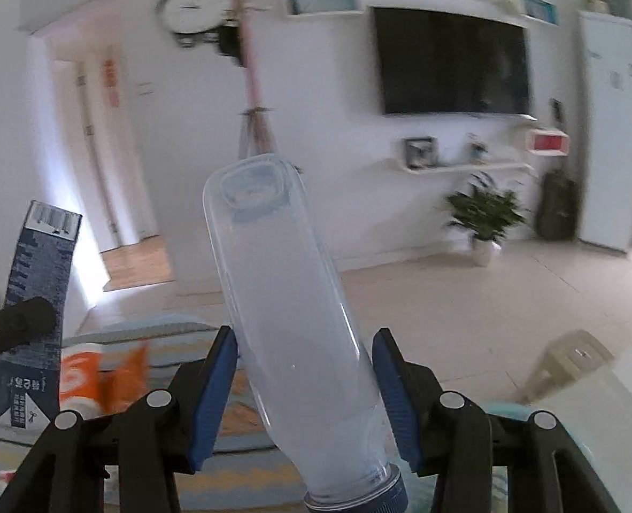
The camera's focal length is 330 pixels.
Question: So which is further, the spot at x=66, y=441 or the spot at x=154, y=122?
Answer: Farther: the spot at x=154, y=122

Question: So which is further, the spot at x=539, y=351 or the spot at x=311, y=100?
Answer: Farther: the spot at x=311, y=100

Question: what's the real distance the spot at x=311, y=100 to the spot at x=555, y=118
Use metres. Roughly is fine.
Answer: It's about 1.7 m.

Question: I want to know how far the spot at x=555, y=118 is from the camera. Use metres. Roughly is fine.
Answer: Its depth is about 1.7 m.

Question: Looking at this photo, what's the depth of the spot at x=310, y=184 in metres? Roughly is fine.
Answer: That's 1.8 m.

